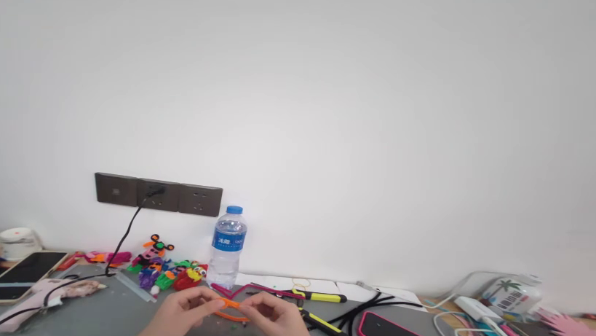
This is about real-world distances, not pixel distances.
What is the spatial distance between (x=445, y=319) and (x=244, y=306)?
0.460 m

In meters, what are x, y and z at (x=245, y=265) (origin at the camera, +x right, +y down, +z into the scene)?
(-0.122, 0.315, 0.501)

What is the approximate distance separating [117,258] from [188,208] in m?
0.233

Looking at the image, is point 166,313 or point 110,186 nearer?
point 166,313

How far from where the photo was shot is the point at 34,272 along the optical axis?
362 mm

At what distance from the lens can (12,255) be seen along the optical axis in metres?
0.322

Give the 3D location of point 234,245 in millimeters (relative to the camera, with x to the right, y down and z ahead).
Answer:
(-116, 196, 397)

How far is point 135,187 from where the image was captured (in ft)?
1.271

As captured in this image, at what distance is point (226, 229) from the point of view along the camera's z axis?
39.5 cm

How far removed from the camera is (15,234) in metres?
0.339

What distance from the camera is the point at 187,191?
0.403m

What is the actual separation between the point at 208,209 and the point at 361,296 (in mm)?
413

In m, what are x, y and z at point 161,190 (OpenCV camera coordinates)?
(-0.263, 0.053, 0.394)

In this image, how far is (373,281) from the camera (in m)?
0.568

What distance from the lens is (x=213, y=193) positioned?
0.419 metres

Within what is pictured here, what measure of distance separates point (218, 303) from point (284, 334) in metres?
0.097

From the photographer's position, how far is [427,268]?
69.8 cm

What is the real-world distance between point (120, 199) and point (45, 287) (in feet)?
0.785

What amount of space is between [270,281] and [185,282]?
19.3cm
